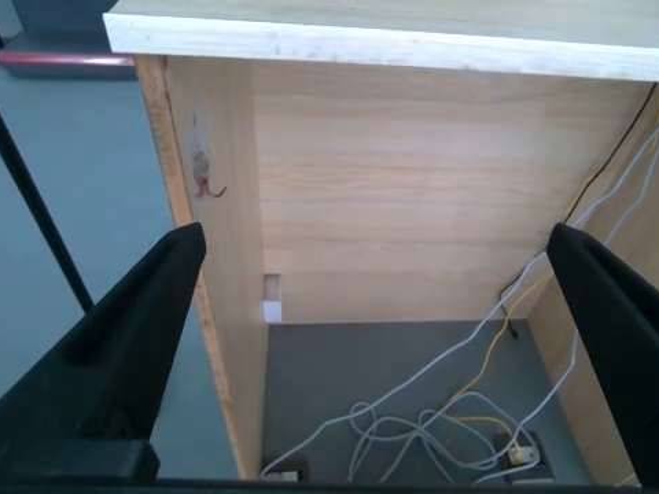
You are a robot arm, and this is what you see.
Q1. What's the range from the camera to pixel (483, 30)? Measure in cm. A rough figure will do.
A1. Approx. 23 cm.

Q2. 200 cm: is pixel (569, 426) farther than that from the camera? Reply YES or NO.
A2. NO.

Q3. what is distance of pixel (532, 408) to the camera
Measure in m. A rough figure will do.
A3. Approx. 1.10 m.

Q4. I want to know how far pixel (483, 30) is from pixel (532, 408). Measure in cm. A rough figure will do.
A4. Approx. 109 cm.

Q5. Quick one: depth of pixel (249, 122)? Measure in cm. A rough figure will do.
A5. Approx. 71 cm.

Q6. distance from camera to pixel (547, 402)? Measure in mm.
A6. Approx. 1114 mm.

